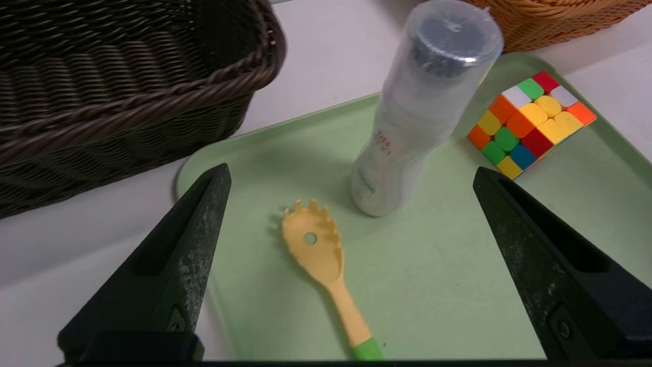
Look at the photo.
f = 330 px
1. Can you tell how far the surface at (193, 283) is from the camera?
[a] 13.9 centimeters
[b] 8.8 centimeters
[b] 8.8 centimeters
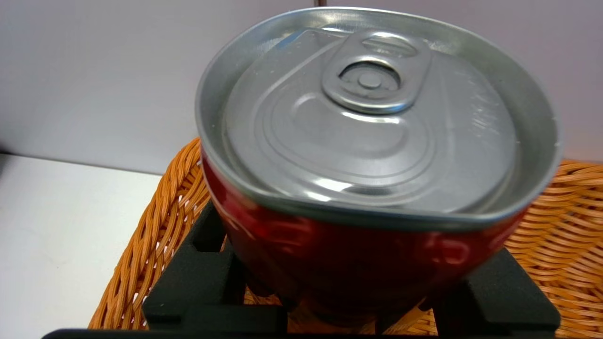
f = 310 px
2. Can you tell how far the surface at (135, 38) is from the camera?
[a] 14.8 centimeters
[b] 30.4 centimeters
[a] 14.8 centimeters
